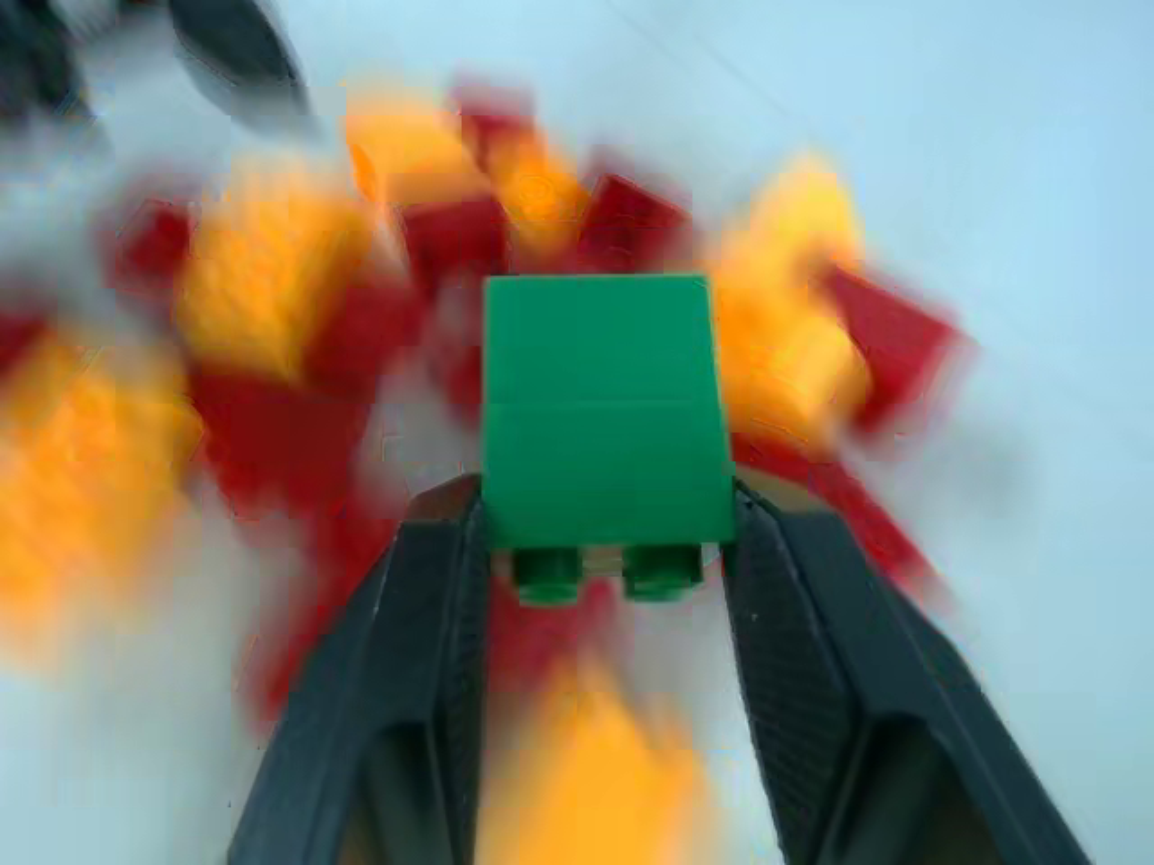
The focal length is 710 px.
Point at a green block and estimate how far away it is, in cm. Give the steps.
Pixel: (603, 413)
Endpoints: (482, 439), (729, 439)
Apparent size = 729 - 482 = 247 px
Physical size ≈ 3.1 cm
Depth = focal length * physical size / apparent size = 710 * 3.1 / 247 = 8.9 cm
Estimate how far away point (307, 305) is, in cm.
18.0
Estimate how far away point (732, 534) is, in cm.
8.6
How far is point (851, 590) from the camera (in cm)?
6.6
